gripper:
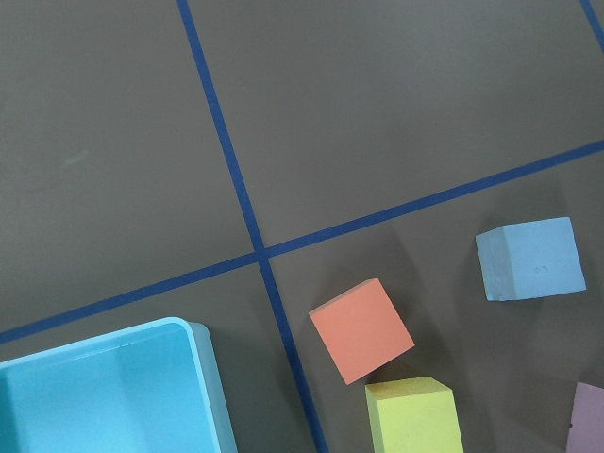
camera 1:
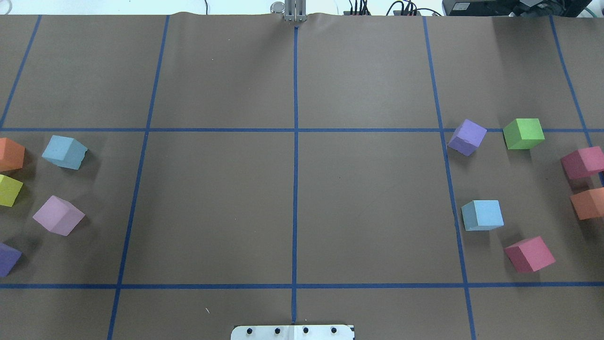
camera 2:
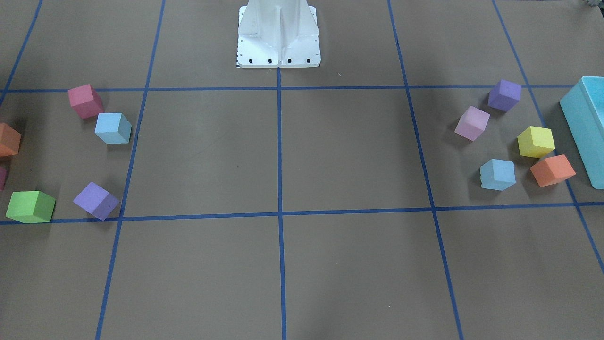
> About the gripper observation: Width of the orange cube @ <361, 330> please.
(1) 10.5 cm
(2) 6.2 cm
2
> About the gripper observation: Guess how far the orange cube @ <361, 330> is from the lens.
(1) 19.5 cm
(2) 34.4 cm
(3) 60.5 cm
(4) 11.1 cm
2
